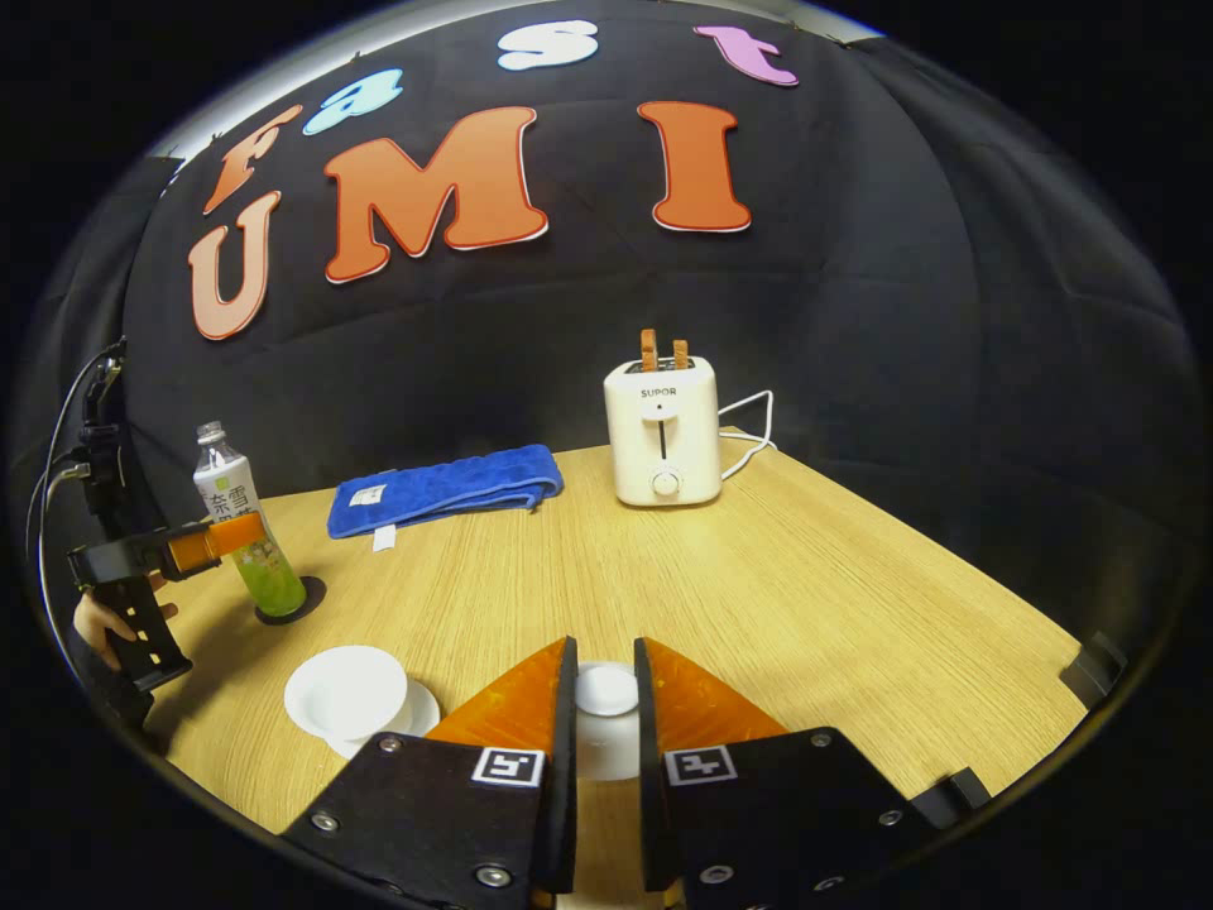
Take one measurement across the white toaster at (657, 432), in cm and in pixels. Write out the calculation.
Real size: about 12.1 cm
Edges: (610, 437), (718, 426)
Apparent size = sqrt((718 - 610)^2 + (437 - 426)^2) = 109 px
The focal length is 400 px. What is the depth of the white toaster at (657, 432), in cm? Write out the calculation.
Depth = focal length * real size / apparent size = 400 * 12.1 / 109 = 44.4 cm
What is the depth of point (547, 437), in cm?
66.9
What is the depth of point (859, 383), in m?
0.602
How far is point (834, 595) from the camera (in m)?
0.257
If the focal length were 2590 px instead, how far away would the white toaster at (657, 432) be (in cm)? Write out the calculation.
Depth = focal length * real size / apparent size = 2590 * 12.1 / 109 = 287.5 cm
